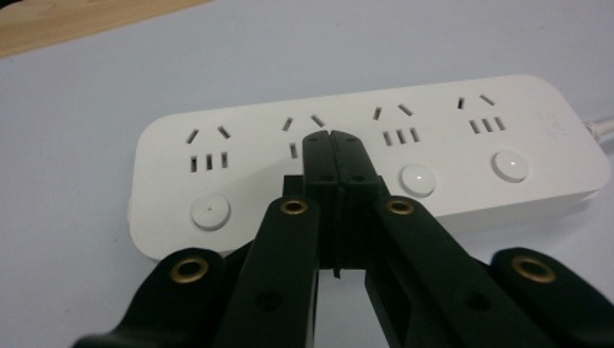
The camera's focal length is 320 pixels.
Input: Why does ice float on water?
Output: Ice floats because it is less dense than liquid water.
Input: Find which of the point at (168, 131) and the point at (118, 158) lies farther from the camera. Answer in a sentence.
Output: Between the point at (168, 131) and the point at (118, 158), the greater distance from the camera belongs to the point at (118, 158).
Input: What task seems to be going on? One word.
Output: Pressing
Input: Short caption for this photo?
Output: Black gripper above a white power strip
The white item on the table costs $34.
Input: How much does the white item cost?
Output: It costs $34
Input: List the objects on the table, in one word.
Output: Powerstrip
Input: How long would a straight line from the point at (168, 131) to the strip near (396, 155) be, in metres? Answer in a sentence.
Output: The distance separating the point at (168, 131) and the strip near (396, 155) is roughly 0.100m.
